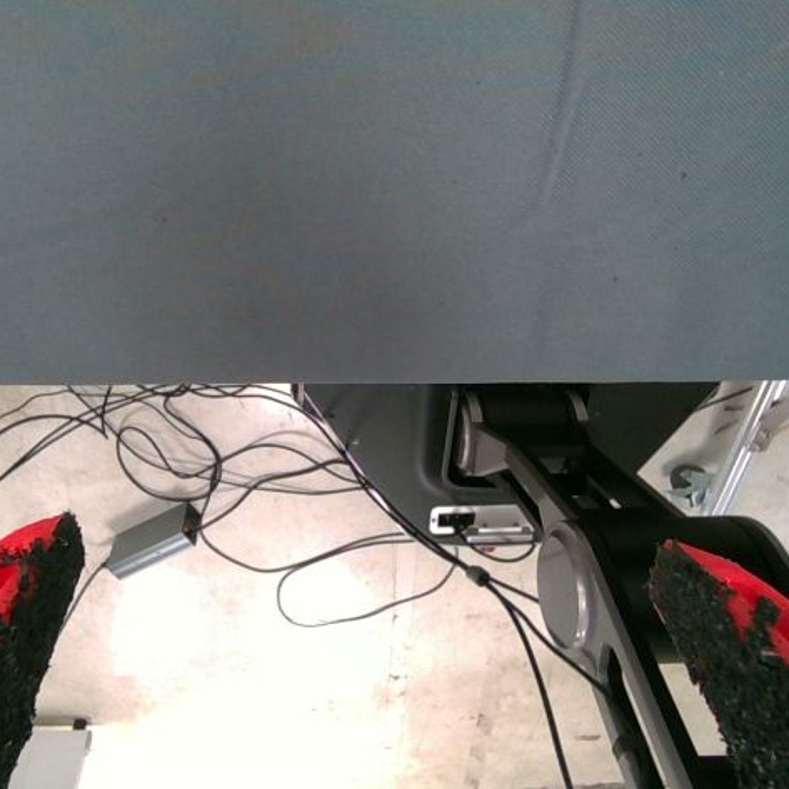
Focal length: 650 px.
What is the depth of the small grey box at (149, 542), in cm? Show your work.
Real size ≈ 23.5 cm
Edges: (107, 563), (198, 518)
Size in the image = sqrt((198 - 107)^2 + (563 - 518)^2) = 102 px
Distance = focal length * real size / size in the image = 650 * 23.5 / 102 = 149.8 cm
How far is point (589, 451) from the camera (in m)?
0.82
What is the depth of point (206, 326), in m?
0.24
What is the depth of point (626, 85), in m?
0.20
